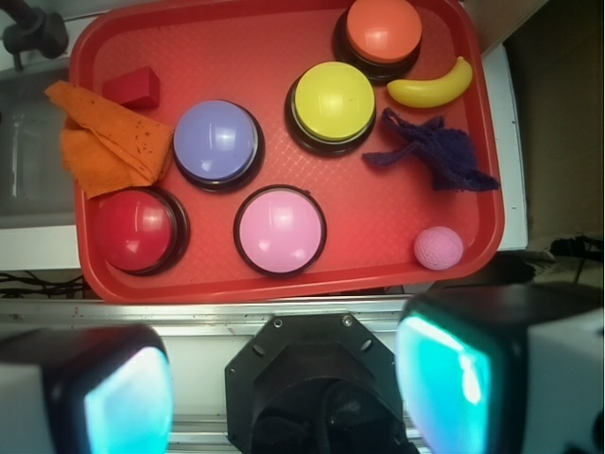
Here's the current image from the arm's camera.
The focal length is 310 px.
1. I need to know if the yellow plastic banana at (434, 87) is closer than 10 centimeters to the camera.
No
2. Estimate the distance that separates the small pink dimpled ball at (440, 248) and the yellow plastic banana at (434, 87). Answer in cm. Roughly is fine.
Estimated: 15 centimeters.
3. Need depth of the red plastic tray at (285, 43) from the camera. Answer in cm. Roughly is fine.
That's 31 centimeters.
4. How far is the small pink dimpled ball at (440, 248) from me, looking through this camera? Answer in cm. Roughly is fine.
Estimated at 28 centimeters.
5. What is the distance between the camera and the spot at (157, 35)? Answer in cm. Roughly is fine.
Approximately 31 centimeters.
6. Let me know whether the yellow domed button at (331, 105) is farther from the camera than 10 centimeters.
Yes
